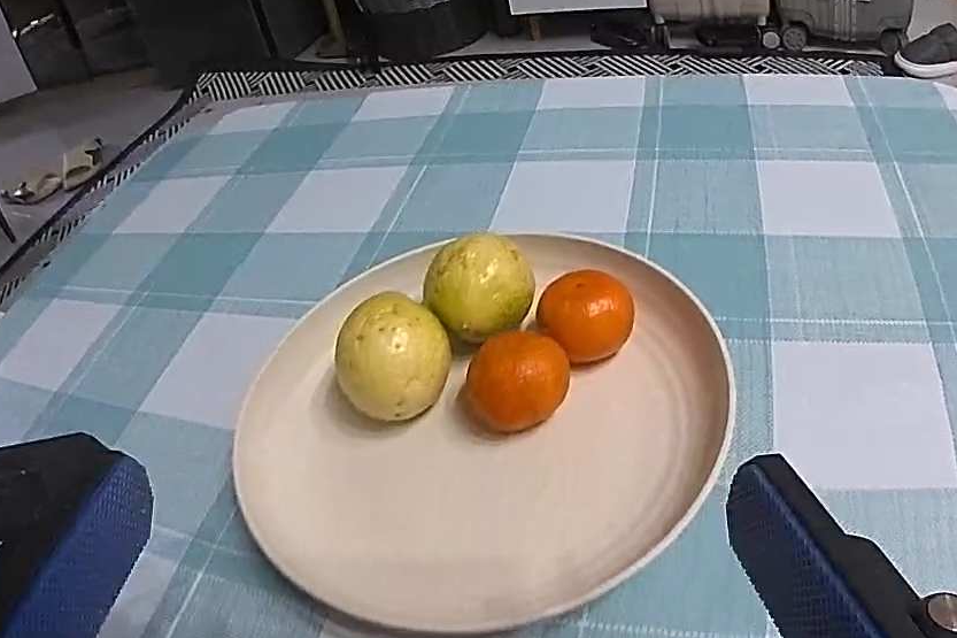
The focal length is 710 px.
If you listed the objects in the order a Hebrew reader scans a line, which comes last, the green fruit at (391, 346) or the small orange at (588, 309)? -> the green fruit
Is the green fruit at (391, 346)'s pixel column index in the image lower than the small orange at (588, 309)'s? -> yes
